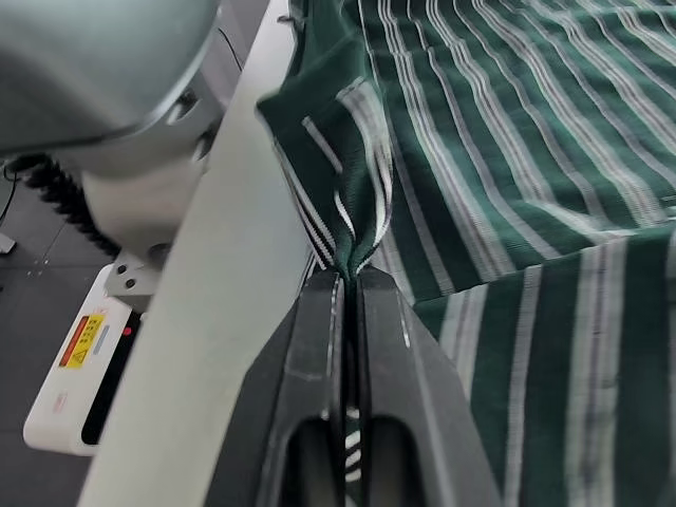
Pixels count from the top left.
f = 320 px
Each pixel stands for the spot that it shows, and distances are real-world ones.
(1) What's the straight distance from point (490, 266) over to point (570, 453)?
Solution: ~0.070 meters
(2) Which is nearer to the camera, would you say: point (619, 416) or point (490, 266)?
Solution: point (619, 416)
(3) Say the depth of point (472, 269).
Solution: ~0.138 meters
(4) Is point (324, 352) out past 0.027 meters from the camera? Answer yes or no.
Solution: yes
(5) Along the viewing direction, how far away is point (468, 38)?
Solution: ~0.237 meters
